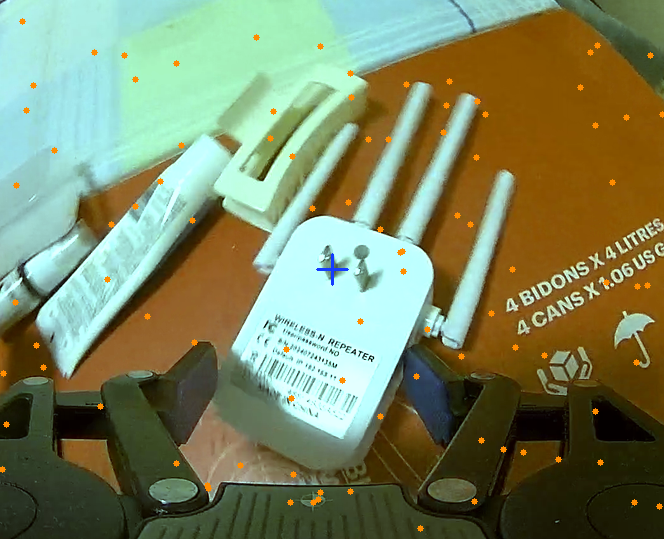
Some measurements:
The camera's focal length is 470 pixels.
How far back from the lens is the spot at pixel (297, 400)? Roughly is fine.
16 centimeters

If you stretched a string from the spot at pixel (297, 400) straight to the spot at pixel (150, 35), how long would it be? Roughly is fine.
29 centimeters

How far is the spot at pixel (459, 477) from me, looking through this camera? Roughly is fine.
6 centimeters

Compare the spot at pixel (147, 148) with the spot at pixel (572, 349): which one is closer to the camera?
the spot at pixel (572, 349)

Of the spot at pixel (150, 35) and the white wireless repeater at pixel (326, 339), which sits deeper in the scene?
the spot at pixel (150, 35)

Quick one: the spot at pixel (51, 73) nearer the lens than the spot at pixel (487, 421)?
no

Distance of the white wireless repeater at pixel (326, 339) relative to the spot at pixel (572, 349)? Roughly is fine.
10 centimeters

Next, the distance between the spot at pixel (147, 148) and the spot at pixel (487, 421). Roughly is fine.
24 centimeters

